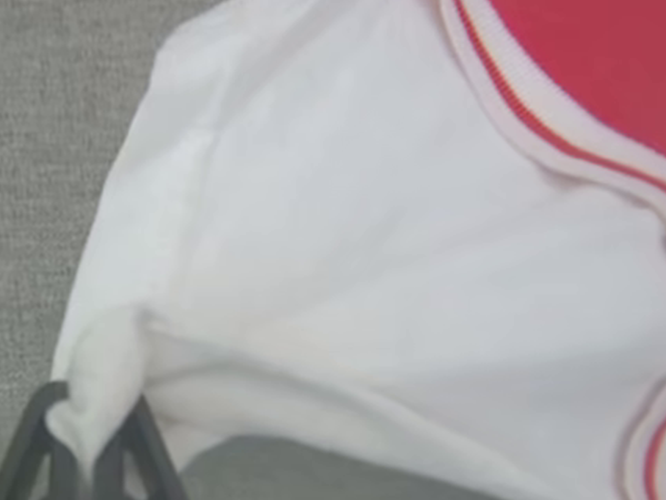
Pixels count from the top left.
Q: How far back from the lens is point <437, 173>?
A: 6.6 in
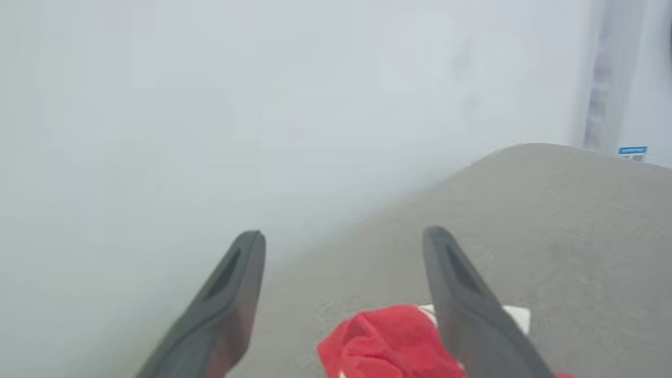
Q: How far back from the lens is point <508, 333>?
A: 2.7 in
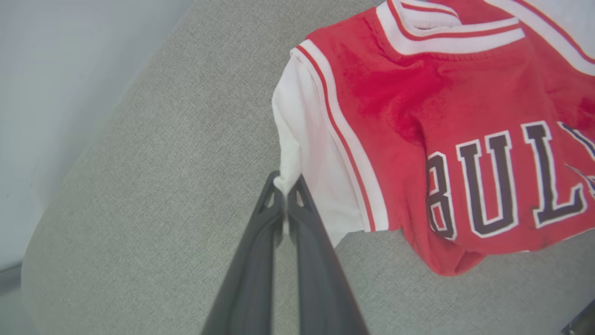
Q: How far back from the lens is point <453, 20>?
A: 7.0 in
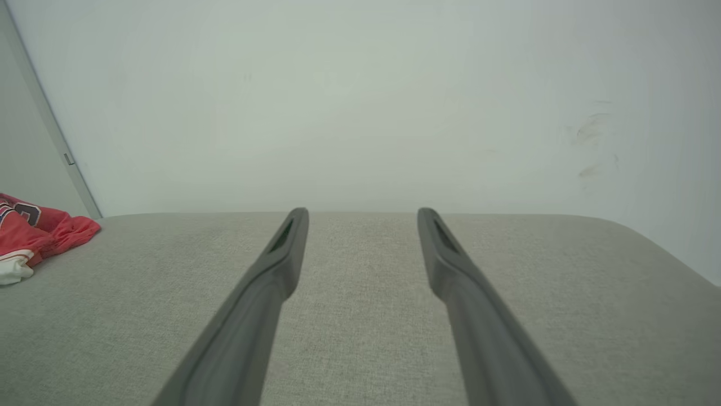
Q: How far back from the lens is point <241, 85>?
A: 25.2 in
